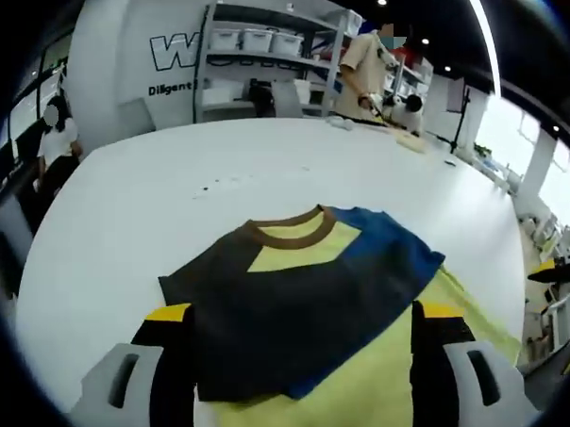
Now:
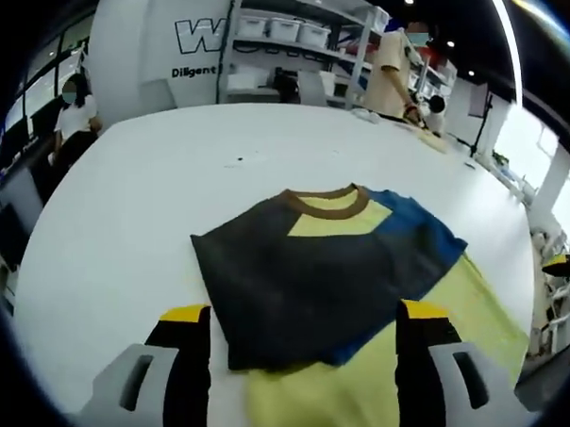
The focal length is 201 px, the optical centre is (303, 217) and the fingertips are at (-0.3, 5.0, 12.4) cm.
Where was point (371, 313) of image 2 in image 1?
[333, 346]
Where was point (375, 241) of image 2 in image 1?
[340, 268]
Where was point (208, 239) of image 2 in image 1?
[174, 280]
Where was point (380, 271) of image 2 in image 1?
[347, 300]
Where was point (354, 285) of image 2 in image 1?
[315, 318]
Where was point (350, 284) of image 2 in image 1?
[311, 317]
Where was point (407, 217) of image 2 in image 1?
[377, 235]
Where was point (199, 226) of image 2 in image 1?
[166, 264]
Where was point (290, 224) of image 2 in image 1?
[250, 259]
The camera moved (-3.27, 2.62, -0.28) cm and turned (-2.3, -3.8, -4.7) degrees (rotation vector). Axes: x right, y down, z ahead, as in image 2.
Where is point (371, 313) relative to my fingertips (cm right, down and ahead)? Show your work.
Match in image 1: (333, 346)
Lens distortion: too large to triangulate
Estimated depth: about 15.7 cm
Right of the camera: about 6.1 cm
Down from the camera: about 8.6 cm
From the fingertips = (right, down, depth) - fingertips = (6.1, 8.6, 15.7) - (-0.3, 5.0, 12.4) = (6.4, 3.6, 3.3) cm
Is that point where the fingertips would close? no
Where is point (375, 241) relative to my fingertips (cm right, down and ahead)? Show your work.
Match in image 1: (340, 268)
Lens distortion: too large to triangulate
Estimated depth: about 22.9 cm
Right of the camera: about 8.6 cm
Down from the camera: about 3.0 cm
From the fingertips = (right, down, depth) - fingertips = (8.6, 3.0, 22.9) - (-0.3, 5.0, 12.4) = (8.9, -2.0, 10.5) cm
Is that point where the fingertips would close? no
